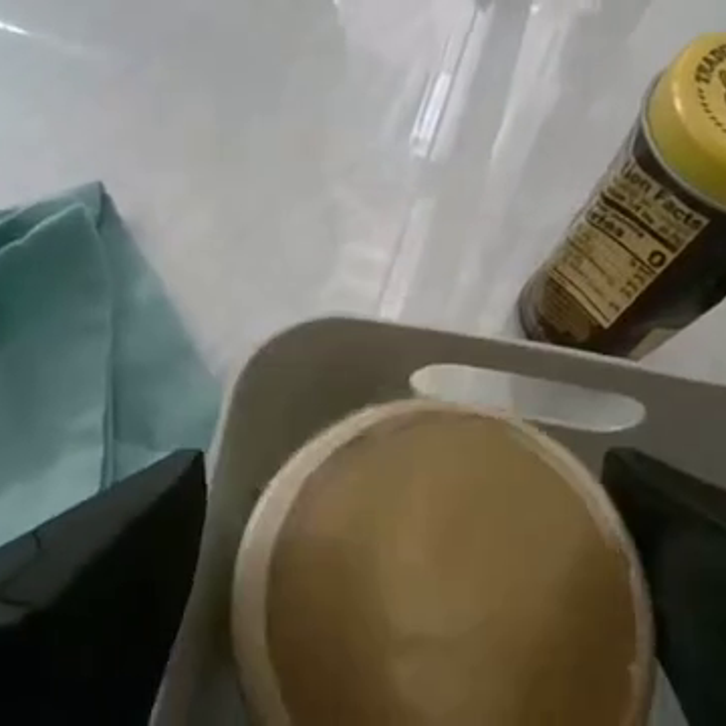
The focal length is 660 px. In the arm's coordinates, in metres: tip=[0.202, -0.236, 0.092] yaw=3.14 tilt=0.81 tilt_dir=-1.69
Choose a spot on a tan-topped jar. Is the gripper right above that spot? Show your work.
Tan-topped jar: pixel (436, 575)
Where the gripper would land: (410, 483)
Gap right in the image ~ 0.000 m
Gap up in the image ~ -0.017 m
Image right, in the arm's axes = (cos(yaw), sin(yaw)) = (cos(3.14), sin(3.14)) = (-1.000, 0.002)
Image up, in the arm's axes = (-sin(yaw), cos(yaw)) = (-0.002, -1.000)
Move = gap right * image right + gap up * image up = 0.000 * (-1.000, 0.002) + (-0.017) * (-0.002, -1.000) = (0.000, 0.017) m
New position = tip + move = (0.202, -0.236) + (0.000, 0.017) = (0.202, -0.219) m
Distance to move = sqrt(0.000**2 + 0.017**2) = 0.017 m
Lined up (within 0.02 m)? 0.017 < 0.02, so yes
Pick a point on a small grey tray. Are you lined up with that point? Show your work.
Small grey tray: pixel (303, 364)
Where the gripper would land: (410, 483)
Gap right in the image ~ -0.017 m
Gap up in the image ~ 0.036 m
Image right, in the arm's axes = (cos(yaw), sin(yaw)) = (cos(3.14), sin(3.14)) = (-1.000, 0.002)
Image up, in the arm's axes = (-sin(yaw), cos(yaw)) = (-0.002, -1.000)
Move = gap right * image right + gap up * image up = -0.017 * (-1.000, 0.002) + 0.036 * (-0.002, -1.000) = (0.017, -0.036) m
New position = tip + move = (0.202, -0.236) + (0.017, -0.036) = (0.219, -0.272) m
Distance to move = sqrt(0.017**2 + (-0.036)**2) = 0.040 m
Lined up (within 0.02 m)? 0.040 >= 0.02, so no
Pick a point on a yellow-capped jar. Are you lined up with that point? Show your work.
Yellow-capped jar: pixel (708, 192)
Where the gripper would land: (410, 483)
Gap right in the image ~ 0.073 m
Gap up in the image ~ 0.071 m
Image right, in the arm's axes = (cos(yaw), sin(yaw)) = (cos(3.14), sin(3.14)) = (-1.000, 0.002)
Image up, in the arm's axes = (-sin(yaw), cos(yaw)) = (-0.002, -1.000)
Move = gap right * image right + gap up * image up = 0.073 * (-1.000, 0.002) + 0.071 * (-0.002, -1.000) = (-0.073, -0.071) m
New position = tip + move = (0.202, -0.236) + (-0.073, -0.071) = (0.129, -0.307) m
Distance to move = sqrt((-0.073)**2 + (-0.071)**2) = 0.102 m
Lined up (within 0.02 m)? 0.102 >= 0.02, so no
